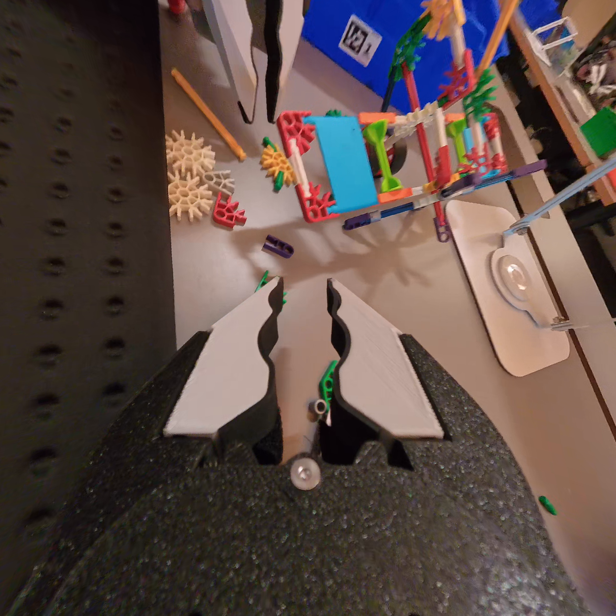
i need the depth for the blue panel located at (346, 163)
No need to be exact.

That's 17 cm.

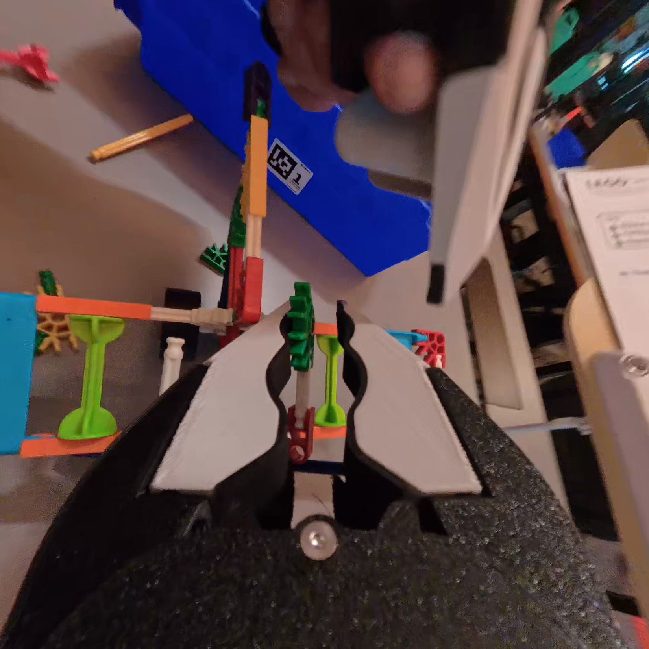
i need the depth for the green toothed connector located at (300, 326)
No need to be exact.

That's 12 cm.

